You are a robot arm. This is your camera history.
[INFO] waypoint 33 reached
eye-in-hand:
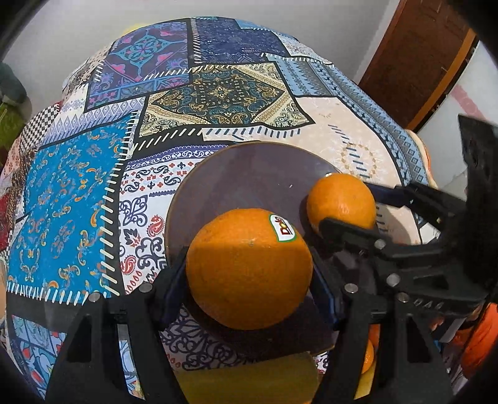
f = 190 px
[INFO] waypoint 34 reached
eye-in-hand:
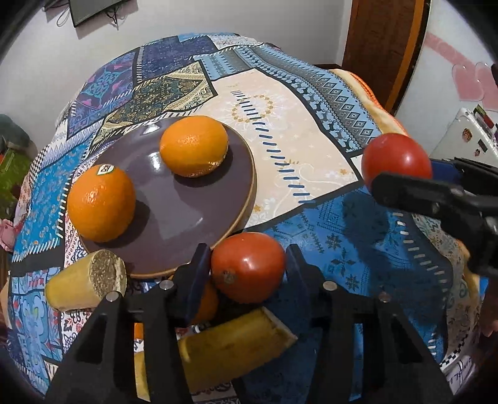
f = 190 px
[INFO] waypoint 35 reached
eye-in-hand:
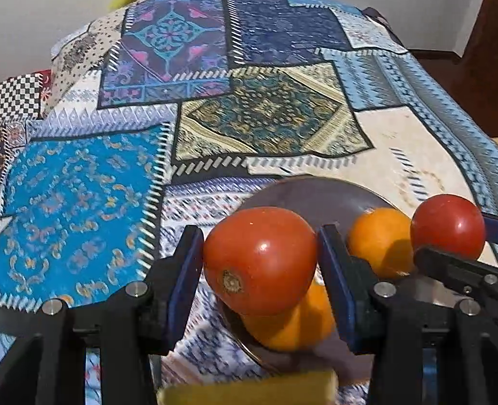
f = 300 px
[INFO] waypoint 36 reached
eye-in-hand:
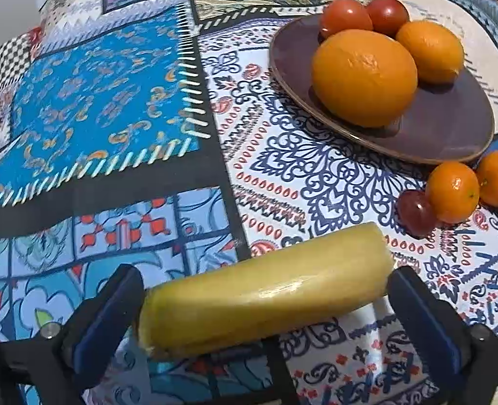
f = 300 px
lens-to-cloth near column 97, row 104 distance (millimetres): 206
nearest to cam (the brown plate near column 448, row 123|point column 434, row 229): point column 434, row 229
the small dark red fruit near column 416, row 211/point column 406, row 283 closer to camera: point column 406, row 283
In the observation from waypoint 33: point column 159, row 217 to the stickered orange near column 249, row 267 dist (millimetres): 97
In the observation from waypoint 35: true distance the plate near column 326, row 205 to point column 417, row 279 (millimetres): 114
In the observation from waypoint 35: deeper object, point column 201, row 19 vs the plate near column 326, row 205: point column 201, row 19
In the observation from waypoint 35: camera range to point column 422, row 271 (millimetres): 140
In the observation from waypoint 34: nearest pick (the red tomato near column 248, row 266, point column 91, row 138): red tomato near column 248, row 266
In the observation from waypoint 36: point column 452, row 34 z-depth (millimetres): 180
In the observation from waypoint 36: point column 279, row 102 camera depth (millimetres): 192
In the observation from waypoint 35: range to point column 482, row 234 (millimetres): 130
